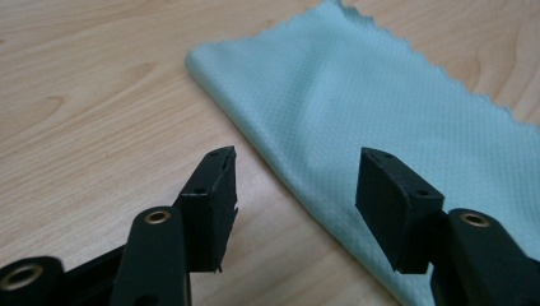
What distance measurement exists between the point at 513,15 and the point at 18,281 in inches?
12.17

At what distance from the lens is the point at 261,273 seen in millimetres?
107

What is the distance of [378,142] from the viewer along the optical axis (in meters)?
0.140

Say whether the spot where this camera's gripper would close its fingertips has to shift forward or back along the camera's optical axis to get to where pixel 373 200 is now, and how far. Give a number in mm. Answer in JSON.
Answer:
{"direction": "back", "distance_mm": 27}

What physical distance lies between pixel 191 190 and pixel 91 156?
0.086m

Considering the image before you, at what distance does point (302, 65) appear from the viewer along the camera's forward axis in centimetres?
16.7

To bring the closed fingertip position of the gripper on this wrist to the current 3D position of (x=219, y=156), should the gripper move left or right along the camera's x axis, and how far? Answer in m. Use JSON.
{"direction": "left", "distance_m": 0.027}

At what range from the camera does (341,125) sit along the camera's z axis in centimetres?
14.4

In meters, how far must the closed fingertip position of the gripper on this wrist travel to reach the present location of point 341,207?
0.028

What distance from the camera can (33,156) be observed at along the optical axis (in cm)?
12.7

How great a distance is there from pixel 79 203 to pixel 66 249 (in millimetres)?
19

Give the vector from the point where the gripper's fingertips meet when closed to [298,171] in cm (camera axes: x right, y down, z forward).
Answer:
(0.3, 0.2, 1.7)

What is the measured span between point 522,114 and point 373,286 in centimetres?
13.8

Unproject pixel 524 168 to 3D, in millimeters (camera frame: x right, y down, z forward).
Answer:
(128, 8, 137)

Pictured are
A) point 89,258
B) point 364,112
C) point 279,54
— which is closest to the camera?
point 89,258

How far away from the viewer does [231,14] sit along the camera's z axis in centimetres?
19.0

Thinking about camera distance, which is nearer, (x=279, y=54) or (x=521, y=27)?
(x=279, y=54)

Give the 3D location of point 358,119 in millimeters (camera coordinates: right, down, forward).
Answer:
(48, -18, 147)

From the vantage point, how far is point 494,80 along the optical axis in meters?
0.170

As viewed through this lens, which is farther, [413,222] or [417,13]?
[417,13]

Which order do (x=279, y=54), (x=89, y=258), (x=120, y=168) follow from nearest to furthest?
(x=89, y=258)
(x=120, y=168)
(x=279, y=54)

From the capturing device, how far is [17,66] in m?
0.154

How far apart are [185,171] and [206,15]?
0.119 m

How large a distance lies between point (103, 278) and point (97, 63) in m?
0.140

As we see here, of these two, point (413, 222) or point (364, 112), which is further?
point (364, 112)

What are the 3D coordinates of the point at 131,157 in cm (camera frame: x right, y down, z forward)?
(-6.4, 0.2, 12.9)

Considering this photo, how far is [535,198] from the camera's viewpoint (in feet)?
0.423
